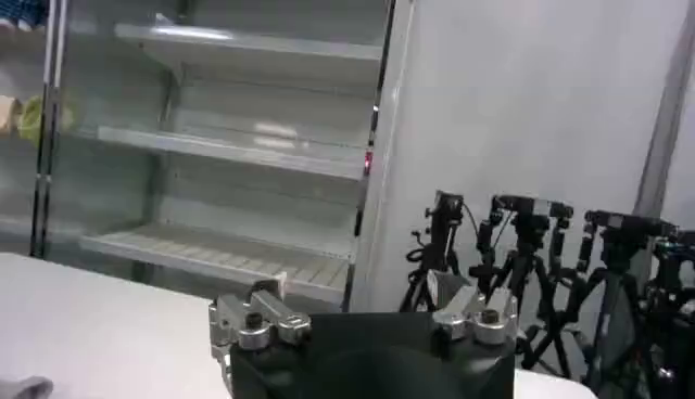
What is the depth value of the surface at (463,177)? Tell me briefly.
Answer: 1.49 m.
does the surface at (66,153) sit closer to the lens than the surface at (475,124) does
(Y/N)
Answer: Y.
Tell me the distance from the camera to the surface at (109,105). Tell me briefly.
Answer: Somewhere near 1.22 m.
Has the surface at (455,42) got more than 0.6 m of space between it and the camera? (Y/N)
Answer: Y.
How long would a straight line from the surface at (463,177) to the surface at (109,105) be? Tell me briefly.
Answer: Straight line: 1.34 m.
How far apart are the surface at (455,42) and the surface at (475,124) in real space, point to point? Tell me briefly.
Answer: It comes to 0.34 m.
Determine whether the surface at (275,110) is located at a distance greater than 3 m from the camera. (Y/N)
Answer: N.
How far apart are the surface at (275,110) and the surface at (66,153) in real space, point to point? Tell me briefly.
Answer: The distance is about 0.71 m.
